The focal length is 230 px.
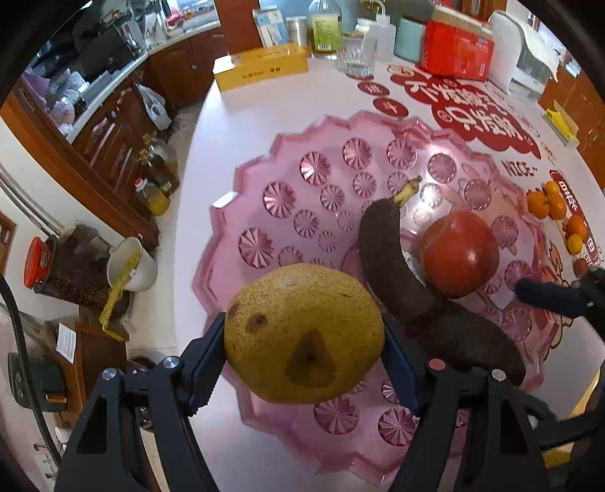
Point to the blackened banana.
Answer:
(382, 246)

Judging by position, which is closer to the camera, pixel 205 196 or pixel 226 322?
pixel 226 322

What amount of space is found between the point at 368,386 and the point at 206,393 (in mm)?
110

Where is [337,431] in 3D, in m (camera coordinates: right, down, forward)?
(0.021, 0.099, 0.103)

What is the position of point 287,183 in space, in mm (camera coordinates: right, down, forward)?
(-11, -58, 179)

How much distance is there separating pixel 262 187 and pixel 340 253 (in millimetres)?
84

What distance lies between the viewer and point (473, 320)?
4.20 inches

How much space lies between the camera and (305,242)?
0.611ft

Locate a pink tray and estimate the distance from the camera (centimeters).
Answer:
[265, 159], 16.9 centimeters

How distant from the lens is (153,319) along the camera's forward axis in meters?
0.934

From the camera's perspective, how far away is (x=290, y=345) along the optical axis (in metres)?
0.078

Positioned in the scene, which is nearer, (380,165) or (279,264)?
(279,264)

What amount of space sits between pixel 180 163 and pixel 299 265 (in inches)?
61.23

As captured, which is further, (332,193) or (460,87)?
(460,87)

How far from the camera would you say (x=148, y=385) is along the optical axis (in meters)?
0.057

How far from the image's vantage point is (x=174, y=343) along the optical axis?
88.5 cm

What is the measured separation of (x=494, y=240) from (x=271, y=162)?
0.596 ft

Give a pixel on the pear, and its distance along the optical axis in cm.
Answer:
(303, 333), 7.9 cm

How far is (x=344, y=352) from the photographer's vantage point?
0.266ft

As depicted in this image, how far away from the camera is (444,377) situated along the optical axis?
6.1cm
